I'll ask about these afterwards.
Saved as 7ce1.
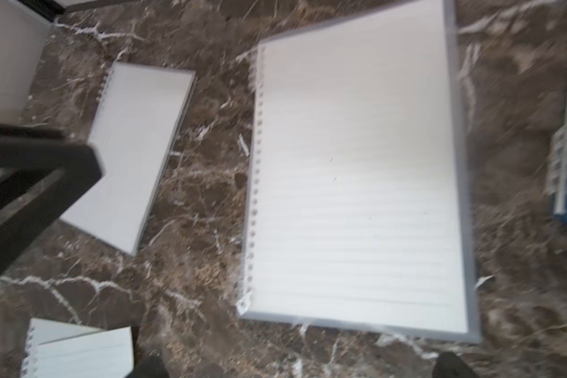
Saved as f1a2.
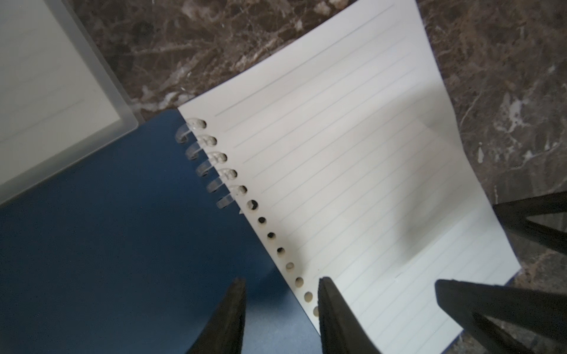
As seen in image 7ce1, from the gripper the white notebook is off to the right.
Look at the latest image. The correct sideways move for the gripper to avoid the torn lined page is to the left.
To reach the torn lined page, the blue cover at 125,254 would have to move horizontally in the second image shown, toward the right.
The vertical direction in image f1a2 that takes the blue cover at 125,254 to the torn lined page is up.
